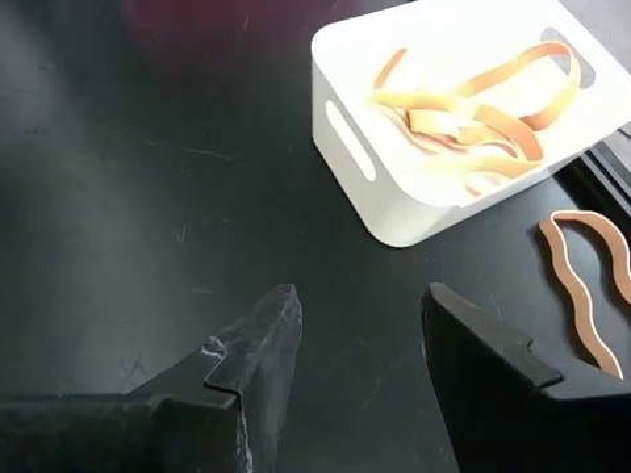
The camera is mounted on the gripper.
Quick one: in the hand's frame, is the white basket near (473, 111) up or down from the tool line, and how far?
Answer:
Up by 3.0 centimetres
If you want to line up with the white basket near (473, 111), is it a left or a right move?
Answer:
right
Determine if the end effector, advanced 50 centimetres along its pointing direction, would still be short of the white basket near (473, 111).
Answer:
Nope
